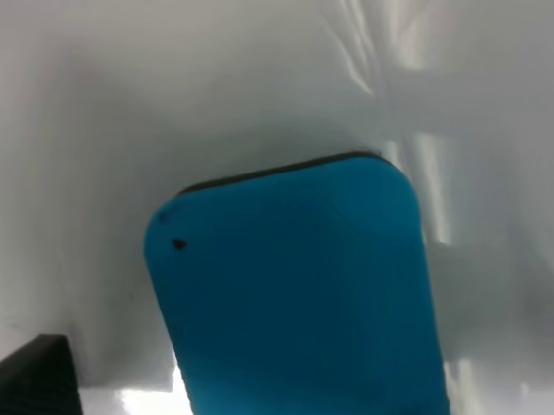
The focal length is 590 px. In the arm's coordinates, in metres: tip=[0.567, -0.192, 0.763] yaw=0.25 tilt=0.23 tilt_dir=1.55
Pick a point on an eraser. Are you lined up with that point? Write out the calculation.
Eraser: pixel (295, 315)
Going straight down, the gripper lands at: (334, 392)
Error right in the picture ~ -0.008 m
Error up in the picture ~ 0.018 m
Picture right, in the arm's axes = (cos(yaw), sin(yaw)) = (cos(0.25), sin(0.25)) = (0.969, 0.247)
Picture up, in the arm's axes = (-sin(yaw), cos(yaw)) = (-0.247, 0.969)
Move = error right * picture right + error up * picture up = -0.008 * (0.969, 0.247) + 0.018 * (-0.247, 0.969) = (-0.012, 0.015) m
Goal = tip + move = (0.567, -0.192) + (-0.012, 0.015) = (0.555, -0.177) m
Length of the move = sqrt((-0.012)**2 + 0.015**2) = 0.019 m
Lined up (within 0.02 m)? 0.019 < 0.02, so yes
